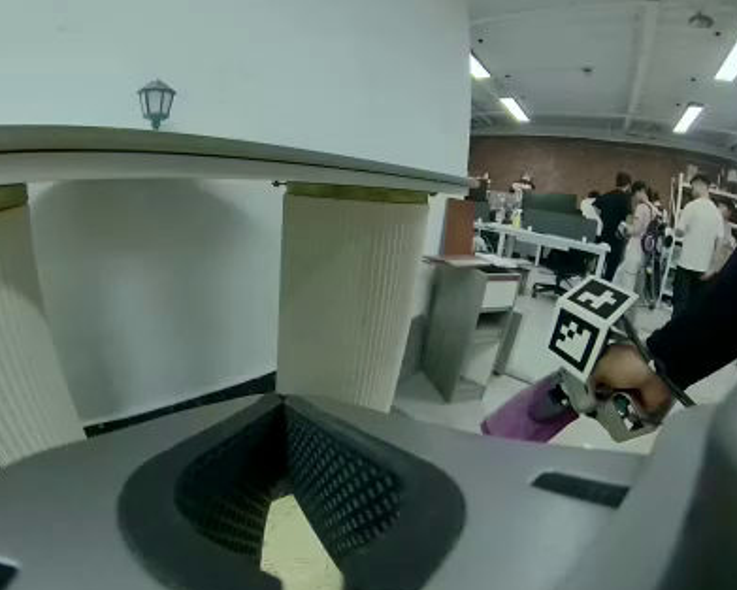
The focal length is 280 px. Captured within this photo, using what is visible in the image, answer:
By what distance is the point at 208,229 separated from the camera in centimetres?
61.1

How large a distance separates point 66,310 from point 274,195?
23.88 inches

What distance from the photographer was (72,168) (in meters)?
0.082

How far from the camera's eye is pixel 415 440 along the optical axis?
3.36 inches

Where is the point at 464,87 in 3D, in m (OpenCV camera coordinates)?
(0.618, -1.148, 1.407)

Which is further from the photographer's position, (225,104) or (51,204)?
(225,104)

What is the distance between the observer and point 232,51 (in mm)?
487

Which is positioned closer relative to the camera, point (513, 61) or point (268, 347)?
point (268, 347)

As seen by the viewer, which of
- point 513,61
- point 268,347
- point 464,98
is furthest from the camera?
point 513,61

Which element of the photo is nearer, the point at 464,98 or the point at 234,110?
the point at 234,110

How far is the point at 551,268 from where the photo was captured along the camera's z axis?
3583 millimetres

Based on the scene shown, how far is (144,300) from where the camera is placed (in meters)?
0.539

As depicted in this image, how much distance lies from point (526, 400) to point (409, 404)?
3.788ft

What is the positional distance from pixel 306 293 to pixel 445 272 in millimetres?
1192

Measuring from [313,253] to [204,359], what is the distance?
0.528 m

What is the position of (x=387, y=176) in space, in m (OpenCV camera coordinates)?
(0.025, -0.130, 0.304)

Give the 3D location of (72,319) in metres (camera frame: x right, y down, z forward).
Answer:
(-0.638, 0.082, 0.417)

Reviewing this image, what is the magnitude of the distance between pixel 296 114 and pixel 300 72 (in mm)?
129

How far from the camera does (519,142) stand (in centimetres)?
500.9

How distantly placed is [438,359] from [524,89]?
457.3 centimetres

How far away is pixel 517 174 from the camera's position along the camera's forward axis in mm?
5142

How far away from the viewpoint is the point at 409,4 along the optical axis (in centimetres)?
89.7

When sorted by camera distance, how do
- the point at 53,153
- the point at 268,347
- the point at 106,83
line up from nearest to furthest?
the point at 53,153, the point at 106,83, the point at 268,347
